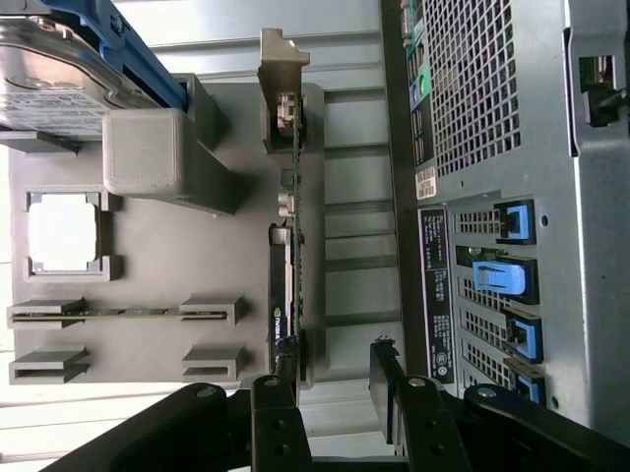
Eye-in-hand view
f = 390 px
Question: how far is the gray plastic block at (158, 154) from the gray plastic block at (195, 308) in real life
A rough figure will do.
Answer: It comes to 139 millimetres.

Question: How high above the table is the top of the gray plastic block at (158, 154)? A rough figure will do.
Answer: Its top is 146 millimetres up.

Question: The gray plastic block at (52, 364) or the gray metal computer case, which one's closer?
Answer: The gray metal computer case is closer.

